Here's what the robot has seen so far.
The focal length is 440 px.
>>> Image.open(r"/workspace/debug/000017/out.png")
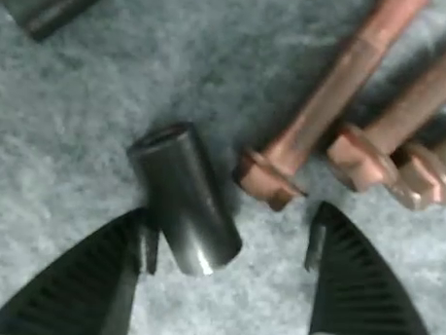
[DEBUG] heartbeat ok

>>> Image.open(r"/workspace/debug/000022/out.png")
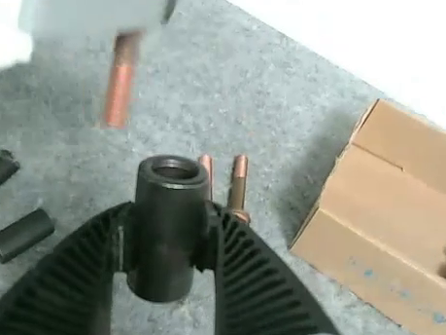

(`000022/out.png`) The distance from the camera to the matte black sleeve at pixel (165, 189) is 11.0 cm.
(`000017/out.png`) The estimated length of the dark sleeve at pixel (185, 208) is 3.7 cm.
